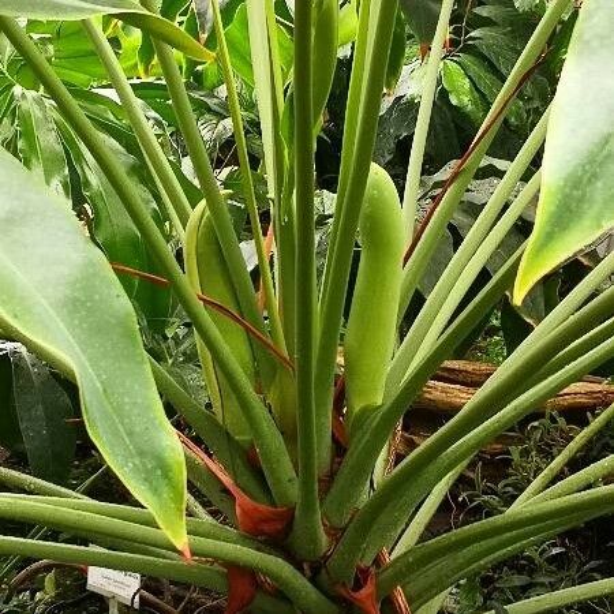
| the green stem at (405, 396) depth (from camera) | 1.80 m. |
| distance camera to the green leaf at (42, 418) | 2.41 m. |
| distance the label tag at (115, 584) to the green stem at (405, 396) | 0.78 m. |
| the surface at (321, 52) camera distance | 1.75 m. |
